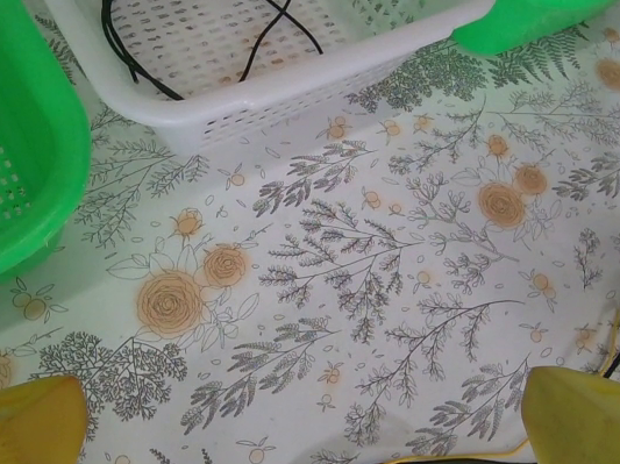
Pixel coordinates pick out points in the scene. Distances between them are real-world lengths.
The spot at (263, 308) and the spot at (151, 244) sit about 8.4 centimetres from each other.
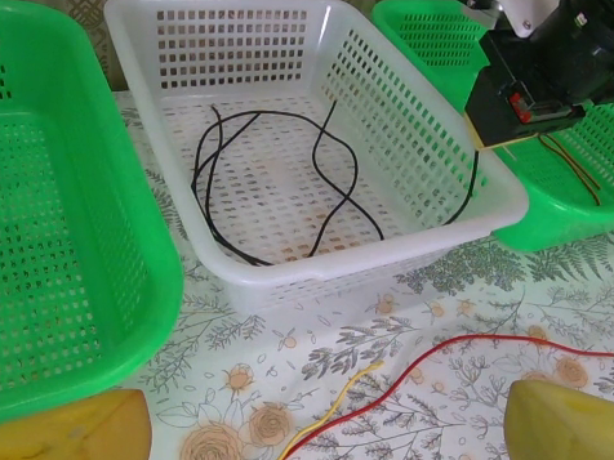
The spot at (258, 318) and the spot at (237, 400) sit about 6.6 centimetres from each other.
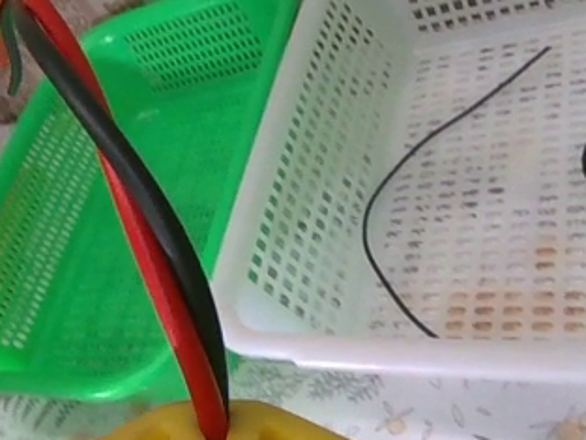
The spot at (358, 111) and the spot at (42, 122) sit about 29.7 centimetres from each other.
